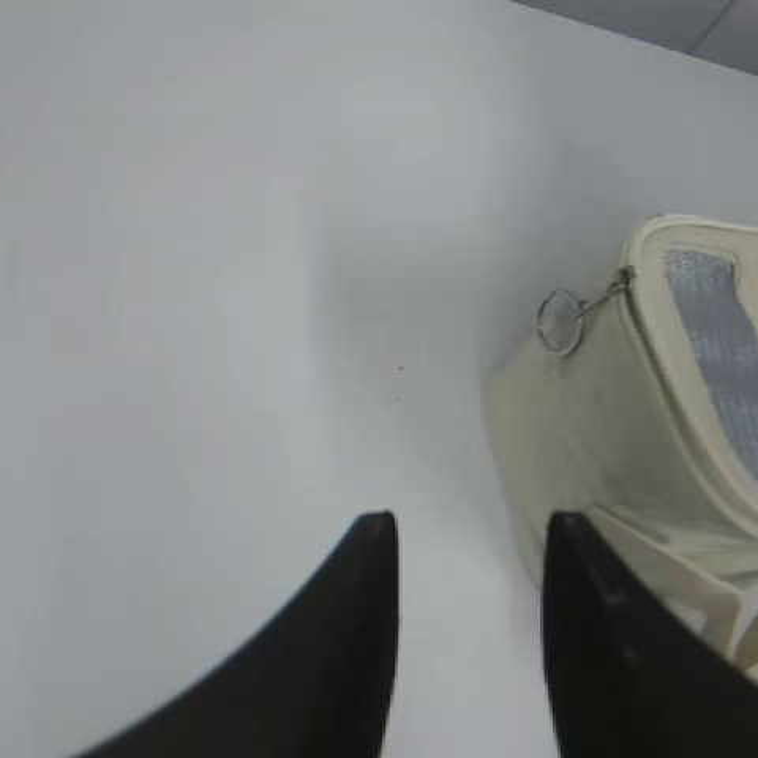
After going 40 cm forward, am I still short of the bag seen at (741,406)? No
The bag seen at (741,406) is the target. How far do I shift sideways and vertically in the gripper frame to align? The gripper should go 0.107 m right and 0.053 m down.
